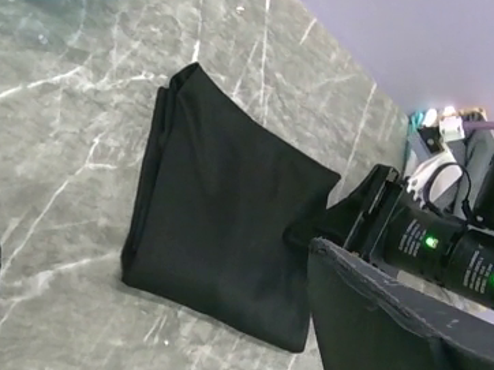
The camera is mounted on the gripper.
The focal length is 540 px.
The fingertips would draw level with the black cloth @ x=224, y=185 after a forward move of 9.4 inches.
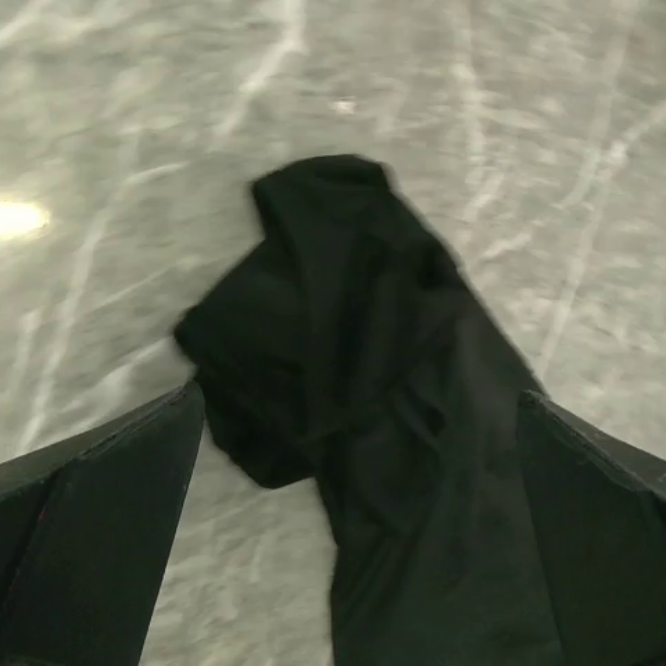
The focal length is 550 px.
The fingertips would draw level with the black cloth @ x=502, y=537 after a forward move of 1.9 inches.
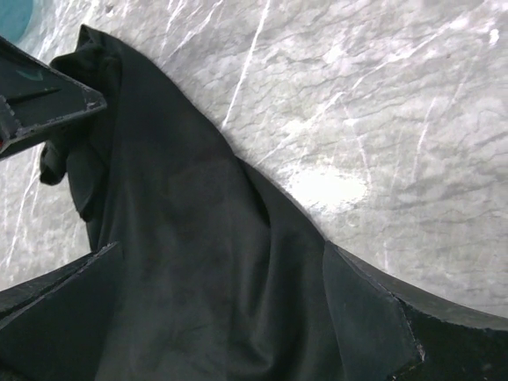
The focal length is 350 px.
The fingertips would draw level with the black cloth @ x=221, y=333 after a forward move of 0.4 inches.
